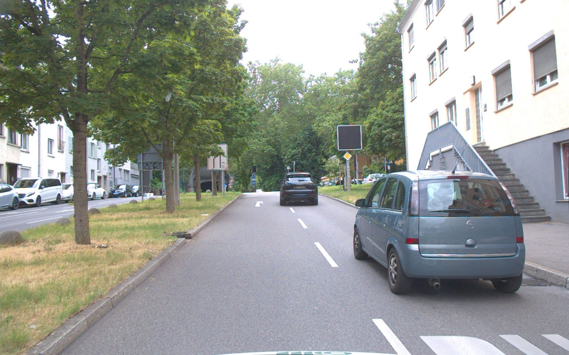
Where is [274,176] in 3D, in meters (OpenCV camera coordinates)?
(-2.22, 0.27, 74.39)

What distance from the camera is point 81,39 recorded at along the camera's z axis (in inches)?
346

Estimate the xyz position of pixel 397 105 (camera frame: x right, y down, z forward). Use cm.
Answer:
(698, -428, 3090)

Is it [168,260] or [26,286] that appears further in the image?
[168,260]

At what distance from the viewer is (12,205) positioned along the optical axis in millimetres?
28133

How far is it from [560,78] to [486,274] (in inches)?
371

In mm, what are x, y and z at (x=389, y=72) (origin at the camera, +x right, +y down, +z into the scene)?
(7250, -7094, 34640)

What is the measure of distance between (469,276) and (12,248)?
889 centimetres

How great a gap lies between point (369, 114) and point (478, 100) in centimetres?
1879

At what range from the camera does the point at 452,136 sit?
1714 centimetres

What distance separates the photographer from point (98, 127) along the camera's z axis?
716 inches

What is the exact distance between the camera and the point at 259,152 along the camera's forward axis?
69.2 meters

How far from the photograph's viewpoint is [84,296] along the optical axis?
5.64 m

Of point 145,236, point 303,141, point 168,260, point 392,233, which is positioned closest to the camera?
point 392,233

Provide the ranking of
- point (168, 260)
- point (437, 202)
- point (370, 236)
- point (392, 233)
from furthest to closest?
1. point (168, 260)
2. point (370, 236)
3. point (392, 233)
4. point (437, 202)

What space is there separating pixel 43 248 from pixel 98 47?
12.7ft

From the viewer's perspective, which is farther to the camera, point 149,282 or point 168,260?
point 168,260

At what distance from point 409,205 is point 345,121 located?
3019 cm

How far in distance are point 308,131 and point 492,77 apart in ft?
180

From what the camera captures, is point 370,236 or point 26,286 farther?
point 370,236

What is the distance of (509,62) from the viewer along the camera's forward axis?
15261 millimetres

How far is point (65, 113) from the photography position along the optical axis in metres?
9.19

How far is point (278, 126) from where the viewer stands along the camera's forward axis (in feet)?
226
